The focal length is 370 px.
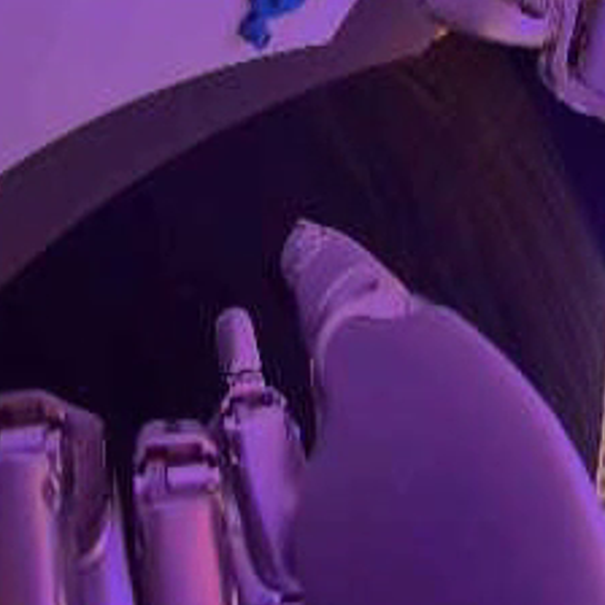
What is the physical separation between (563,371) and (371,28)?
1.52m

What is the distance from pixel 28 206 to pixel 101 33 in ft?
0.39

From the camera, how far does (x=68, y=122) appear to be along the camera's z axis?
7.99 inches

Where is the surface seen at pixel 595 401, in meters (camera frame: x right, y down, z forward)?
(1.584, 0.366, 1.531)

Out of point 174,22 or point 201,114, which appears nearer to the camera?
point 174,22

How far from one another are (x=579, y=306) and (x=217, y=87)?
2.08 m

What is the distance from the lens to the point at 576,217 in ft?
6.54

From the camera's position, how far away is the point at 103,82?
205 millimetres

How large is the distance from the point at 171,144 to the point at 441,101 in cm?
131.6

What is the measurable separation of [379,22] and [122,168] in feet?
1.25

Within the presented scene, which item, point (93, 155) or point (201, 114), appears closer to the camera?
point (93, 155)

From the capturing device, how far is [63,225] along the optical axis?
0.28 metres

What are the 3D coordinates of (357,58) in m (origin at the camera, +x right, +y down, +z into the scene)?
(0.079, -0.310, 0.531)

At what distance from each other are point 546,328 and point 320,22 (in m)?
1.50

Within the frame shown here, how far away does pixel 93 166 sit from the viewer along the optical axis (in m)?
0.27

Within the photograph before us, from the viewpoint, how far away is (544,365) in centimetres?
129.4

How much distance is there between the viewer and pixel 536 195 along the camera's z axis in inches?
65.15

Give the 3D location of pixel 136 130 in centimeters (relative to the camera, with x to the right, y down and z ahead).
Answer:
(-13.9, -11.9, 28.5)

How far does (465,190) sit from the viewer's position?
1.26 meters

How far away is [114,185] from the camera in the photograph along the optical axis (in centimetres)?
31.3
